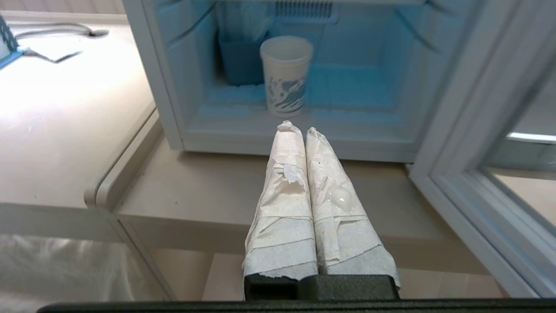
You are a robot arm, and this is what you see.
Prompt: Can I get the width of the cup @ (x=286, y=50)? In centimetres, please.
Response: 5.9 centimetres or so.

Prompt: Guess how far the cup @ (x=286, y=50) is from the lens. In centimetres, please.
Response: The camera is 39.8 centimetres from the cup @ (x=286, y=50).

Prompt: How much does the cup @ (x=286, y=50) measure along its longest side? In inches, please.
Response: About 4.5 inches.

